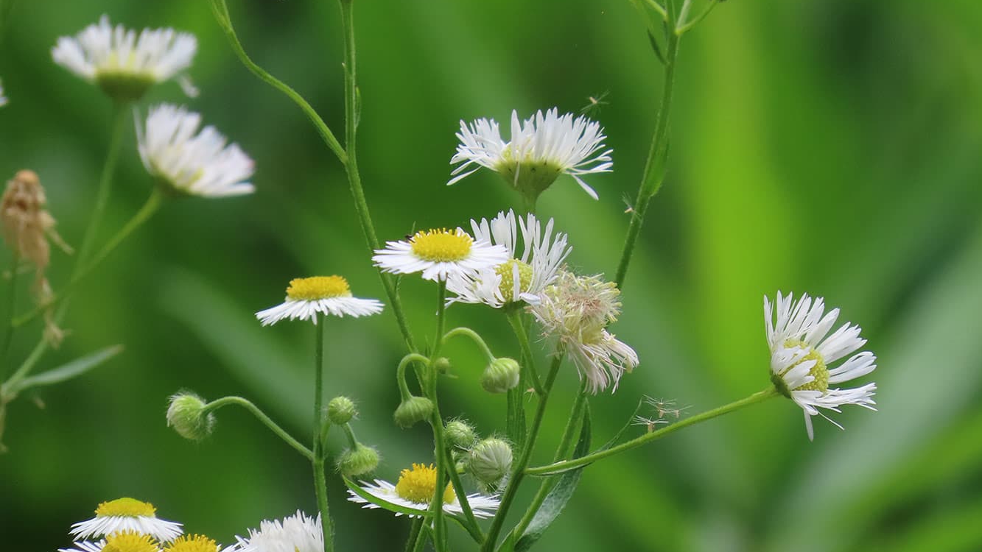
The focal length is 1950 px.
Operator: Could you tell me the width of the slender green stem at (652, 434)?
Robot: 1mm.
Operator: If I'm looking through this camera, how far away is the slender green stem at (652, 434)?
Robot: 189mm.
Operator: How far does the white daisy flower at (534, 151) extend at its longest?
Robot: 16mm.
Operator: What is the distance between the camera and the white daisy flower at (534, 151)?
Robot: 205mm.
